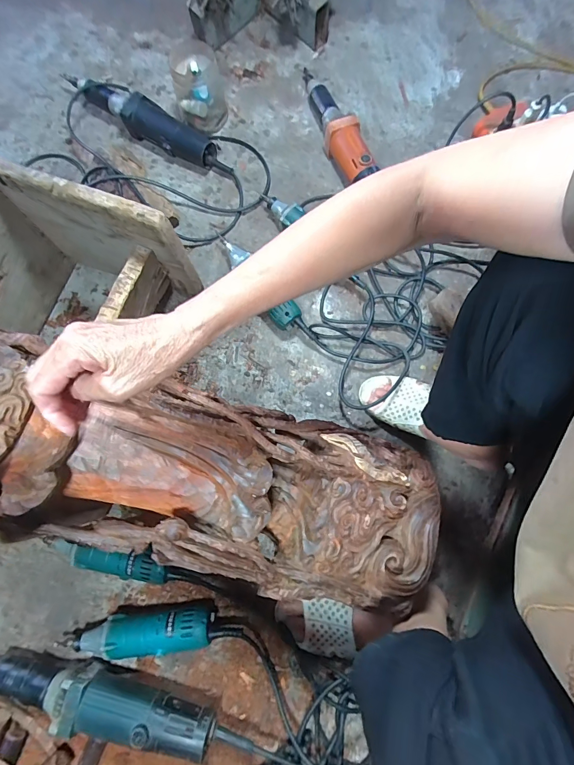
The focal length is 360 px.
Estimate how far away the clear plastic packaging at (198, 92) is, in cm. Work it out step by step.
Endpoints: (188, 39), (210, 134)
Physical size ≈ 19.9 cm
Apparent size = √((210 − 188)² + (134 − 39)²) = 98 px
Distance = focal length × physical size / apparent size = 360 × 19.9 / 98 = 73.1 cm
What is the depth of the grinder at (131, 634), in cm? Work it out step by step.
Endpoints: (64, 643), (211, 624)
Physical size ≈ 21.7 cm
Apparent size = √((211 − 64)² + (643 − 624)²) = 148 px
Distance = focal length × physical size / apparent size = 360 × 21.7 / 148 = 52.8 cm
